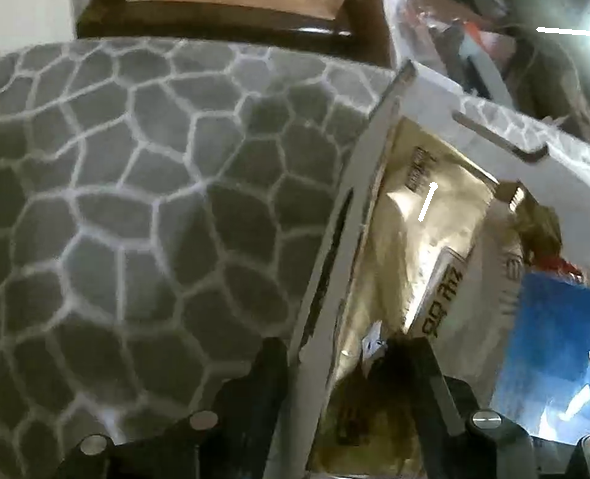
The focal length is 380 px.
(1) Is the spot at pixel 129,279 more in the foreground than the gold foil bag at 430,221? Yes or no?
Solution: no
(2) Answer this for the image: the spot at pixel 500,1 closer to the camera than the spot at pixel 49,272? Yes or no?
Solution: no
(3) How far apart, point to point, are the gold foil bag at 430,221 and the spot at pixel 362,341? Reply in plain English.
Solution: The distance separating the gold foil bag at 430,221 and the spot at pixel 362,341 is roughly 4.1 cm.
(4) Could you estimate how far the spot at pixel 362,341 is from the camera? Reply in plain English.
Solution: The z-distance from the camera to the spot at pixel 362,341 is 9.3 cm.
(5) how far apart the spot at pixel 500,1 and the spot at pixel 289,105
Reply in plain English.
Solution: distance from the spot at pixel 500,1 to the spot at pixel 289,105 is roughly 82.0 cm
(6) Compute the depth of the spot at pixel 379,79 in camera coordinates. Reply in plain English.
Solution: Measured from the camera, the spot at pixel 379,79 is 21.7 cm away.
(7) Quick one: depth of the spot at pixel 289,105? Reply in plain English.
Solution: The z-distance from the camera to the spot at pixel 289,105 is 19.1 cm.
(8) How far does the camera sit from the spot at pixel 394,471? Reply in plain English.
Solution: From the look of it, the spot at pixel 394,471 is 8.3 cm from the camera.
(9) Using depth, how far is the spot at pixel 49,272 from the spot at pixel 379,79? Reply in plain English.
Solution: Measured in 3D, the distance from the spot at pixel 49,272 to the spot at pixel 379,79 is 20.8 cm.
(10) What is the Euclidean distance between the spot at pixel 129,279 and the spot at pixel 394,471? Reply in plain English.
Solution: Going straight from the spot at pixel 129,279 to the spot at pixel 394,471 covers 11.7 cm.
